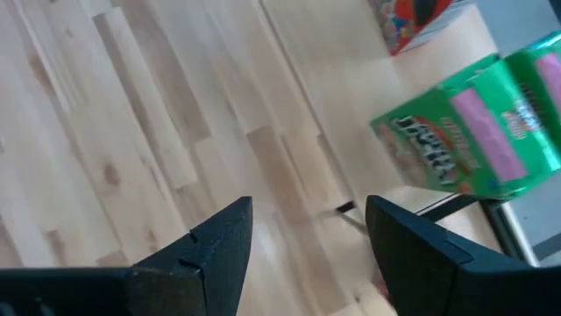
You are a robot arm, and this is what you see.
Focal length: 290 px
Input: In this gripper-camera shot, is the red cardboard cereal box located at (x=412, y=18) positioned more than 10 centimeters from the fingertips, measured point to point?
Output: Yes
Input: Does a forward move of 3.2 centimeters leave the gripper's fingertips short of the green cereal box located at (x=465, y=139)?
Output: Yes
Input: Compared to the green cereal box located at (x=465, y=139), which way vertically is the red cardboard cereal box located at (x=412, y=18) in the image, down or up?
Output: up
